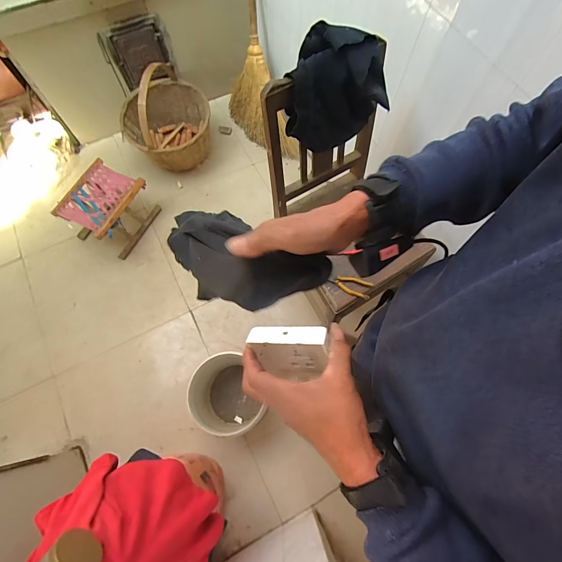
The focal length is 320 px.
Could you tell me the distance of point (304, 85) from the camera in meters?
0.72

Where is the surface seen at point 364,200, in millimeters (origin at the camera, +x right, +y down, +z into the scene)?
(82, -80, 318)

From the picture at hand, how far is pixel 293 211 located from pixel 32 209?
1.48 m

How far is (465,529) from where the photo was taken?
279mm

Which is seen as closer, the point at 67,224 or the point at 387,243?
the point at 387,243

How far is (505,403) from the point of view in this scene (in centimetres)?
21.7

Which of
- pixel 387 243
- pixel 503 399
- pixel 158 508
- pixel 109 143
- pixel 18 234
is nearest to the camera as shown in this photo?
pixel 503 399

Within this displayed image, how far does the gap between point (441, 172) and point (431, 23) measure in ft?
2.38

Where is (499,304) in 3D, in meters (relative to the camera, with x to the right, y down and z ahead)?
(0.160, 0.017, 0.235)

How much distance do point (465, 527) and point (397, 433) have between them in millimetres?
88

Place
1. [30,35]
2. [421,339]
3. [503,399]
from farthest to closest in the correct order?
[30,35] → [421,339] → [503,399]

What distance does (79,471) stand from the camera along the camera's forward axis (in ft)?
3.81

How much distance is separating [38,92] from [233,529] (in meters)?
2.08

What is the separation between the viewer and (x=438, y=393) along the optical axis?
276 mm

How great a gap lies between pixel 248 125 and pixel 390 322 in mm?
1765

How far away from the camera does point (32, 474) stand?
1.00 m

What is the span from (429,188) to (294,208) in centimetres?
80.1

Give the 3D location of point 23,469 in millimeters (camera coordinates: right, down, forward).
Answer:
(-786, 574, 982)

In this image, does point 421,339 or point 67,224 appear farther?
point 67,224

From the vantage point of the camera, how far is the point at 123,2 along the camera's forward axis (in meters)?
1.36

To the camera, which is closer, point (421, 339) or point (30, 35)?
point (421, 339)

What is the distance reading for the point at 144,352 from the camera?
139.9cm

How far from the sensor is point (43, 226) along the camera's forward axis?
1633 millimetres
